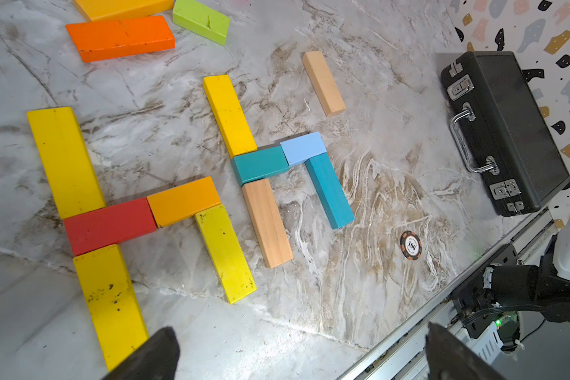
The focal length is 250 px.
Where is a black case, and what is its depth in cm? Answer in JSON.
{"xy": [507, 134], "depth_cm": 44.7}
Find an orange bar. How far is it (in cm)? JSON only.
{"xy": [112, 39], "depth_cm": 25.0}
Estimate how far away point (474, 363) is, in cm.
7.1
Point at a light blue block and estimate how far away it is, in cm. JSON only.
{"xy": [336, 205], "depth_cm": 31.6}
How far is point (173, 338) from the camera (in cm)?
9.3
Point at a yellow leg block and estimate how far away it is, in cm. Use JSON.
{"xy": [78, 195], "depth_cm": 20.8}
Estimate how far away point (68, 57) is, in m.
0.242
